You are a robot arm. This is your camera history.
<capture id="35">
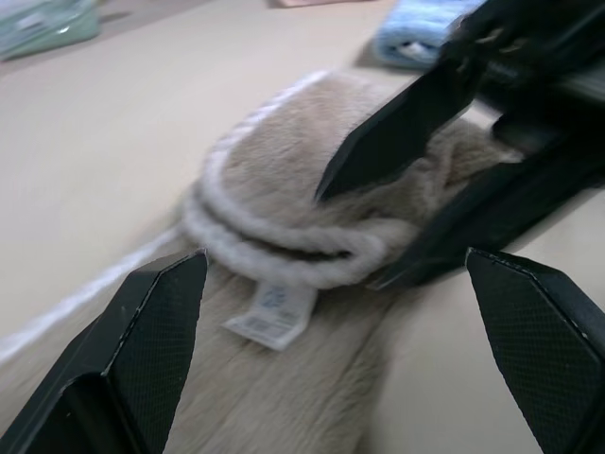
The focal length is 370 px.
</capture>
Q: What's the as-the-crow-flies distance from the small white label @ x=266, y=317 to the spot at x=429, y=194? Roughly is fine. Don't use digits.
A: eighty-two millimetres
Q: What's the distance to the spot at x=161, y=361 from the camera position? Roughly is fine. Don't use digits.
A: seventy-one millimetres
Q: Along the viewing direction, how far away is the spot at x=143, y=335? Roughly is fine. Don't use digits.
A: sixty-five millimetres
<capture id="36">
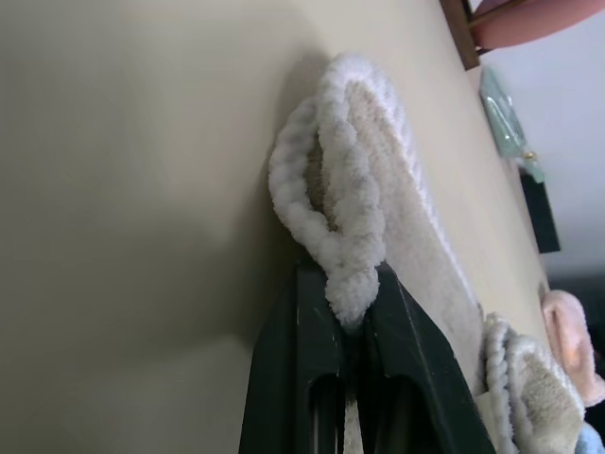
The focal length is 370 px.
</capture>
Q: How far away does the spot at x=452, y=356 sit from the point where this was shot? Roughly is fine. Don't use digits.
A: sixty-three millimetres
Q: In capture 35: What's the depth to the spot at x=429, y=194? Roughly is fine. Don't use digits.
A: one hundred fifty-four millimetres
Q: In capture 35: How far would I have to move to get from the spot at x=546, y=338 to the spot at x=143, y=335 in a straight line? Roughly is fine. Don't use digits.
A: seventy-four millimetres
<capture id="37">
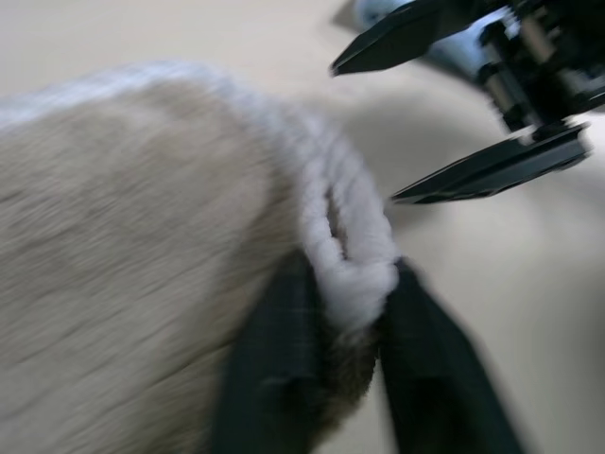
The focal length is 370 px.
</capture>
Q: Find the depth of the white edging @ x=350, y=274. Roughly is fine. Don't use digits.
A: seventy-two millimetres
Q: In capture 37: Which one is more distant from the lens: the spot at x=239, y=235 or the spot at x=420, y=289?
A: the spot at x=239, y=235
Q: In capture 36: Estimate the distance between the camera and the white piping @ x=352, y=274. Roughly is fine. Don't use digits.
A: sixty-nine millimetres
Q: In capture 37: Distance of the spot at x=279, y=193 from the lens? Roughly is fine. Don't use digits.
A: one hundred eight millimetres
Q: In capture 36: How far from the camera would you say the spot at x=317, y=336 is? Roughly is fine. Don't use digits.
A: sixty-one millimetres
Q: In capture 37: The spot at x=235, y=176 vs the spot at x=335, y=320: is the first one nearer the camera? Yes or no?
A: no
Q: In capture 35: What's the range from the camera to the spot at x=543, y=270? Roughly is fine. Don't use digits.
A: seventy-four millimetres
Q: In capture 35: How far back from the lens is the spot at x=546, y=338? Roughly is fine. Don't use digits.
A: sixty-nine millimetres
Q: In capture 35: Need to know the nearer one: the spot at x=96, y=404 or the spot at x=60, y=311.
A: the spot at x=96, y=404
